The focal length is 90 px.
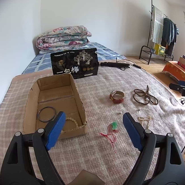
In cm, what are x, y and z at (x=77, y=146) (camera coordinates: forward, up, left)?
(20.4, -14.6, 4.2)

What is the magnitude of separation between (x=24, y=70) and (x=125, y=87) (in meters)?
0.842

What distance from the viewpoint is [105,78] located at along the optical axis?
0.460 metres

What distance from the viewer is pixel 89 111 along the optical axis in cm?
29.4

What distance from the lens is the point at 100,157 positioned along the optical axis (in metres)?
0.181

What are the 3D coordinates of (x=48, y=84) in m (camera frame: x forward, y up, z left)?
(0.362, 0.036, 0.197)

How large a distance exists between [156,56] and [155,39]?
82.3cm

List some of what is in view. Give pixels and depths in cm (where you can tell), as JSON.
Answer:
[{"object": "dark bangle", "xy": [47, 114]}, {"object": "cardboard box", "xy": [33, 102], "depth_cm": 26.7}, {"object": "black snack bag", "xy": [74, 64], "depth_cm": 41.1}, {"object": "cream bead bracelet", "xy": [76, 125]}, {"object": "folded quilt", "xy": [63, 37], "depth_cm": 92.5}, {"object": "pearl strand", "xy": [144, 119]}]

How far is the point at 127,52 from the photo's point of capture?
6.146ft

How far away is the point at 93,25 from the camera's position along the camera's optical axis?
1294 millimetres

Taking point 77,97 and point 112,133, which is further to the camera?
point 77,97

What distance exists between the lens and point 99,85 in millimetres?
408

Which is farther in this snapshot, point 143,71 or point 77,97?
point 143,71

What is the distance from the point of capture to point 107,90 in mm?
382

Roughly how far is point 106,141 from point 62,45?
1.147 m

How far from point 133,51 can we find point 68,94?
2.183m

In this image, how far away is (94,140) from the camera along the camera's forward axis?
0.219m

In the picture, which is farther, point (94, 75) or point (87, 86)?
point (94, 75)
